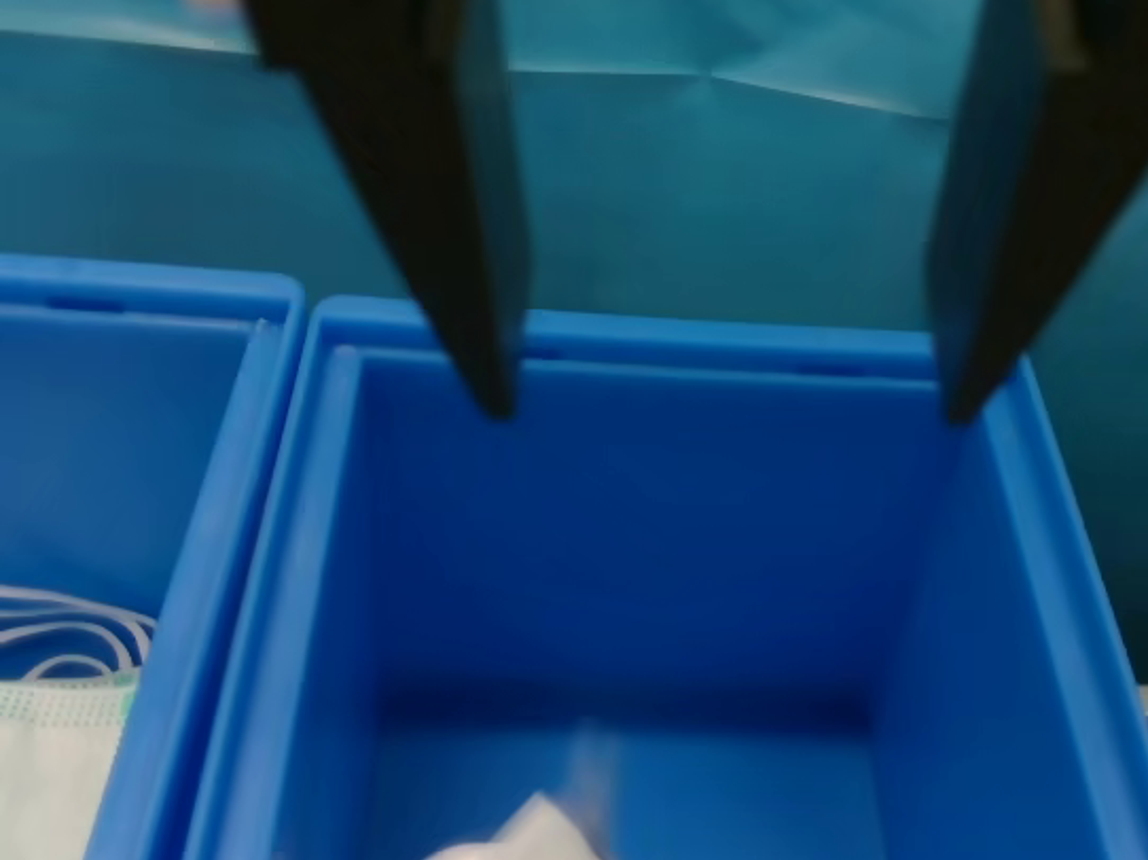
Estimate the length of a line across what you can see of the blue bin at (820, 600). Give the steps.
Actual size ≈ 15.2 cm
Edges: (242, 608), (1106, 608)
Apparent size = 1106 - 242 = 864 px
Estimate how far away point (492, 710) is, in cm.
35.0
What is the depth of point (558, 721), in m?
0.35
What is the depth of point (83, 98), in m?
0.39
